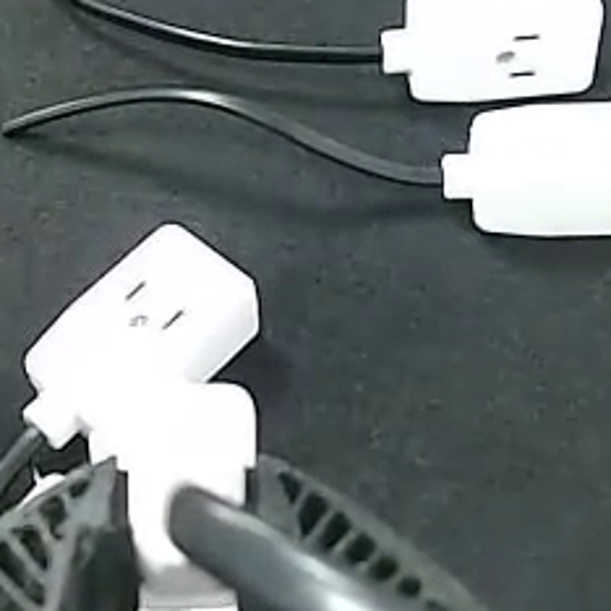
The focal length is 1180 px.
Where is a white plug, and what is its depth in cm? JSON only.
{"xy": [515, 32], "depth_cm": 29.8}
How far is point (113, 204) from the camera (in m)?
0.29
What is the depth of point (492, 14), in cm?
29.7
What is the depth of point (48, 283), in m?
0.28
